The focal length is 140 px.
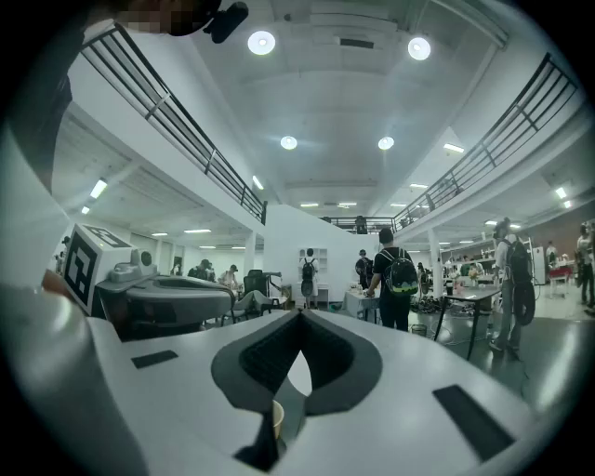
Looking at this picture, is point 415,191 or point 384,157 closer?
point 384,157

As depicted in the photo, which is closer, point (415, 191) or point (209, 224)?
point (209, 224)

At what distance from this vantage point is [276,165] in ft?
21.090

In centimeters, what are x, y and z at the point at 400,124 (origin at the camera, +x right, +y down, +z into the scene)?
(364.8, -419.6, 357.6)

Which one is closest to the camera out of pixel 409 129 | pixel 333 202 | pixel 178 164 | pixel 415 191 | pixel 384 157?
pixel 178 164

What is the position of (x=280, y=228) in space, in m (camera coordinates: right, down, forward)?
(-0.759, -0.437, 5.422)

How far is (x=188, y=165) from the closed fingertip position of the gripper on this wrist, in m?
2.907

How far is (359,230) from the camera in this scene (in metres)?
6.948

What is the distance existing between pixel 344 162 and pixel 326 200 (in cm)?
357.5

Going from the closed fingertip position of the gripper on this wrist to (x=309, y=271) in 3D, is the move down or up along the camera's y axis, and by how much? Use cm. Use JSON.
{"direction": "down", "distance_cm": 89.5}

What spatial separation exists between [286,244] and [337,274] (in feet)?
7.080

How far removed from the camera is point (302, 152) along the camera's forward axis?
5.596 m

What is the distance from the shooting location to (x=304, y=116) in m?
3.962

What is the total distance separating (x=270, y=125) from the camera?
13.969 ft

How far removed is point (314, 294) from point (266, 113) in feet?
19.939

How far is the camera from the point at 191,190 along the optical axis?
2.038 m

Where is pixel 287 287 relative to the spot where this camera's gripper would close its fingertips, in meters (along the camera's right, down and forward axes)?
(-0.411, 1.629, 4.619)

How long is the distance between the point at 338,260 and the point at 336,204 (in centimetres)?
606.8

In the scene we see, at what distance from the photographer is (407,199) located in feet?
25.723

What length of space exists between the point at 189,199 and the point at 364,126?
6.157 m

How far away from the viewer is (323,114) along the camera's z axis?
387.6 centimetres

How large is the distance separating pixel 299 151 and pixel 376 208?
665.4 cm

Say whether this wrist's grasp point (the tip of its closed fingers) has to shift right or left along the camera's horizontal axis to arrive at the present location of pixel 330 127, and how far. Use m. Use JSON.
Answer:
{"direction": "right", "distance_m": 1.153}

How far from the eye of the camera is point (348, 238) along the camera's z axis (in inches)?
200.86

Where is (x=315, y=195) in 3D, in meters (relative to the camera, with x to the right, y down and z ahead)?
(1.046, -2.886, 8.980)

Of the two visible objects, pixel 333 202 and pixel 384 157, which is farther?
pixel 333 202

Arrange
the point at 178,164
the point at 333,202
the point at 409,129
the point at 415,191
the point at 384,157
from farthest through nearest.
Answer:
the point at 333,202
the point at 415,191
the point at 384,157
the point at 409,129
the point at 178,164
